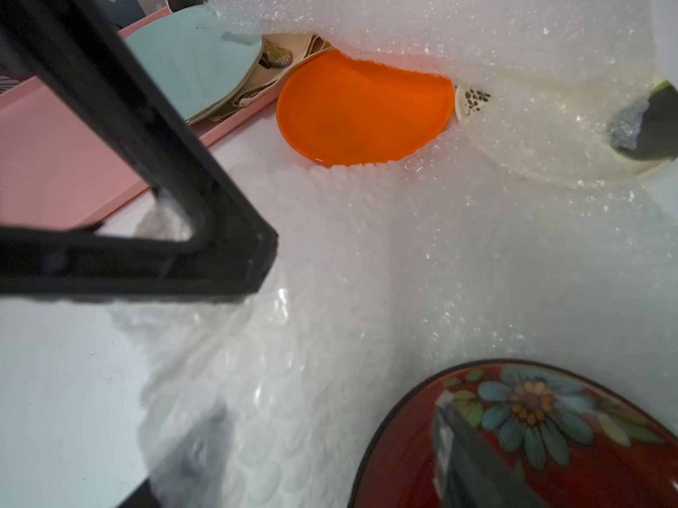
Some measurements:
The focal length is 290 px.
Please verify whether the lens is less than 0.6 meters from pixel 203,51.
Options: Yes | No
Yes

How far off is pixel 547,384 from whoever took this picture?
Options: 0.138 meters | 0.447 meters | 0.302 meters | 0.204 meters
0.138 meters

